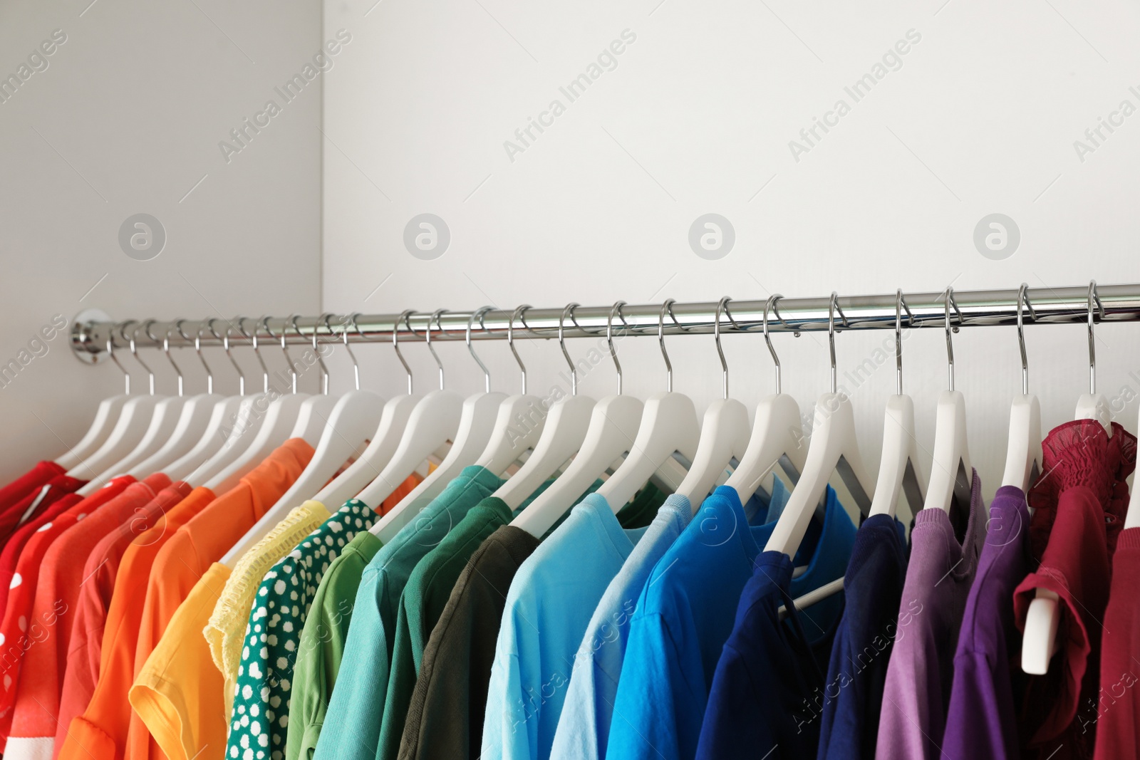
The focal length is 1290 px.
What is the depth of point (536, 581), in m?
0.91
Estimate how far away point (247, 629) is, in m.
0.99
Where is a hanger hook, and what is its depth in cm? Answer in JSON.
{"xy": [1091, 341], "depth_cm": 96.8}
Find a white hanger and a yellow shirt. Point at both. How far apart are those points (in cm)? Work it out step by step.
White hanger: pixel (1046, 598), depth ≈ 80.1 cm
Yellow shirt: pixel (246, 589), depth ≈ 101.8 cm
Gap in the image plane ≈ 55.2 cm
Depth gap = 101.8 − 80.1 = 21.7 cm
Straight-line distance = √(gap in the image plane² + depth gap²) = √(55.2² + 21.7²) = 59.3 cm
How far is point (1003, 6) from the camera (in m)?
1.30
